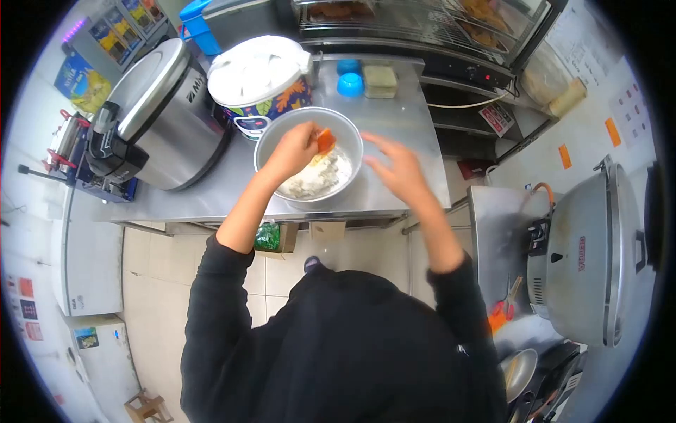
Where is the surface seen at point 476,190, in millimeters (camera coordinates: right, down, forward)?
(480, -83, 596)

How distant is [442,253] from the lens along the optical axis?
297 millimetres

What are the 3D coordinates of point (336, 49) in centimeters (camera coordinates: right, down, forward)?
(1.7, -53.5, 55.0)

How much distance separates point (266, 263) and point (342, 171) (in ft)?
3.23

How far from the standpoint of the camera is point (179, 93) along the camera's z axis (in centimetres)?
33.7

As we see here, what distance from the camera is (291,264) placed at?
136.3 cm

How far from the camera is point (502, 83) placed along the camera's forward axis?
56.3cm

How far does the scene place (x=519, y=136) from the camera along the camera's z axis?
3.455 ft

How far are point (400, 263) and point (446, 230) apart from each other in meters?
0.91

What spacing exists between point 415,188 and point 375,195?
25.7 cm

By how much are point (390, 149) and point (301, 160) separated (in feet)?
0.45

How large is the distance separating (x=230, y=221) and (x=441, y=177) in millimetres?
544

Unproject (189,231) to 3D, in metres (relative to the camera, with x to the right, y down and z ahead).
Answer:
(-1.052, 0.116, 1.359)

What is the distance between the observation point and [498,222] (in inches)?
22.66

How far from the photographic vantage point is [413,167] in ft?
0.95

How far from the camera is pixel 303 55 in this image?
15.77 inches

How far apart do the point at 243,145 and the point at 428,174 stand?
576 millimetres

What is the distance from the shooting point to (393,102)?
620 mm
